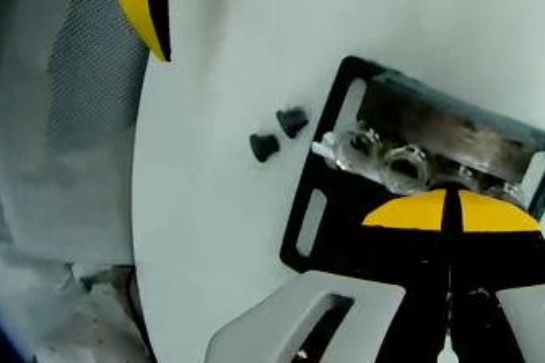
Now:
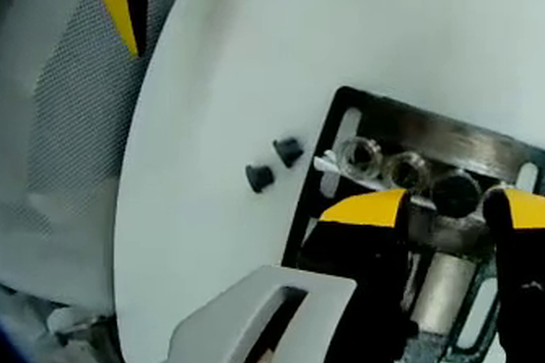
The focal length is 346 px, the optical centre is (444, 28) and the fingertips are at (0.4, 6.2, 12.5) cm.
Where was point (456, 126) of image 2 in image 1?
[464, 119]
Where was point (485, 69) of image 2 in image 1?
[504, 47]
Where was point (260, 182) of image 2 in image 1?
[264, 151]
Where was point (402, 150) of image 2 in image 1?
[403, 143]
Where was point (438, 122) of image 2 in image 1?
[444, 114]
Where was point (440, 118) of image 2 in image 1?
[448, 106]
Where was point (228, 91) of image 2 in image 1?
[234, 58]
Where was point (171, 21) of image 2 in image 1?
out of view
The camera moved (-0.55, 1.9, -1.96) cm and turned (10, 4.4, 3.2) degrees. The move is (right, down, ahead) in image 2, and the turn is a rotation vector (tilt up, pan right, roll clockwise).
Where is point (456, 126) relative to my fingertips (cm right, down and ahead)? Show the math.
Match in image 1: (464, 119)
Lens distortion: small
Corrected for the turn = (464, 119) rotated by (-10, -4.4, -3.2) degrees = (445, 186)
Shift in y = 186 - 126 = 60 px
Pixels from centre = 186 - 28 = 158 px
Depth = (focal length × move down - pixels from centre × move ahead) / shift = (346 × 1.9 - 158 × (-1.96)) / 60 = (657.4 - (-309.68)) / 60 = 967.08 / 60 = 16.1 cm
Right of the camera = (x - centre x) × depth / focal length = (456 - 444) × 16.1 / 346 = 0.6 cm
Down from the camera = (y - centre y) × depth / focal length = (126 - 28) × 16.1 / 346 = 4.6 cm
From the fingertips = (right, down, depth) - fingertips = (0.6, 4.6, 16.1) - (0.4, 6.2, 12.5) = (0.2, -1.6, 3.6) cm
If I closed now, would that point be between the fingertips? no
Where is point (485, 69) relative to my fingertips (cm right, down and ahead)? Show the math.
Match in image 1: (504, 47)
Lens distortion: small
Corrected for the turn = (504, 47) rotated by (-10, -4.4, -3.2) degrees = (481, 106)
Shift in y = 106 - 69 = 37 px
Pixels from centre = 106 - 28 = 78 px
Depth = (focal length × move down - pixels from centre × move ahead) / shift = (346 × 1.9 - 78 × (-1.96)) / 37 = (657.4 - (-152.88)) / 37 = 810.28 / 37 = 21.9 cm
Right of the camera = (x - centre x) × depth / focal length = (485 - 444) × 21.9 / 346 = 2.6 cm
Down from the camera = (y - centre y) × depth / focal length = (69 - 28) × 21.9 / 346 = 2.6 cm
From the fingertips = (right, down, depth) - fingertips = (2.6, 2.6, 21.9) - (0.4, 6.2, 12.5) = (2.2, -3.6, 9.4) cm
If I closed now, would that point be between the fingertips? no
